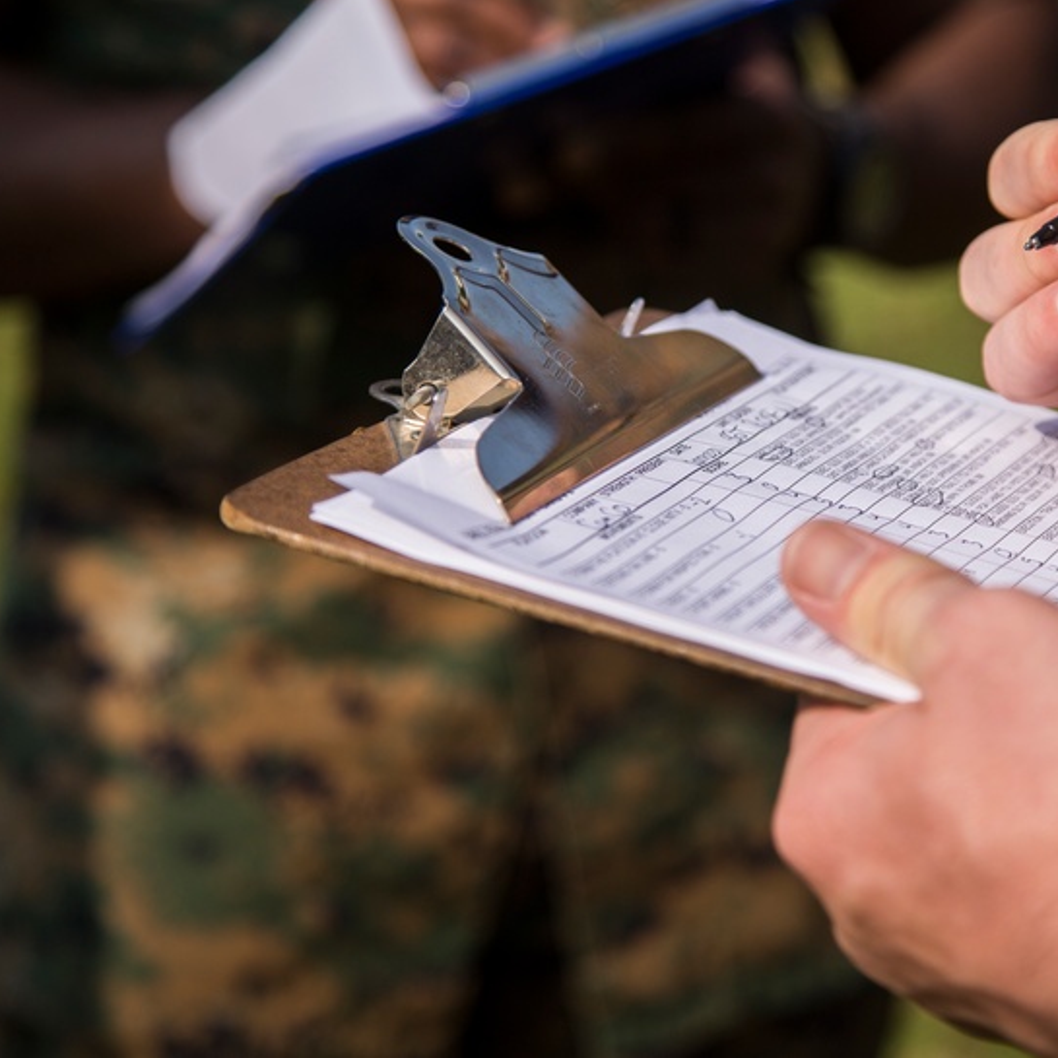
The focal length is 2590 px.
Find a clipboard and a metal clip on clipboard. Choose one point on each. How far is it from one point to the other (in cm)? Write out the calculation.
Clipboard: pixel (664, 383), depth ≈ 56.7 cm
Metal clip on clipboard: pixel (542, 373), depth ≈ 53.3 cm
Offset in the image plane ≈ 2.4 cm
Depth offset = 56.7 − 53.3 = 3.4 cm
Distance = √(offset in the image plane² + depth offset²) = √(2.4² + 3.4²) = 4.2 cm
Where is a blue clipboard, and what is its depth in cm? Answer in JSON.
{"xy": [511, 125], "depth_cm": 71.6}
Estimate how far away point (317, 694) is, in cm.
83.9
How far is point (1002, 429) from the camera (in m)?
0.59
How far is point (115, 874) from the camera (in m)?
0.84
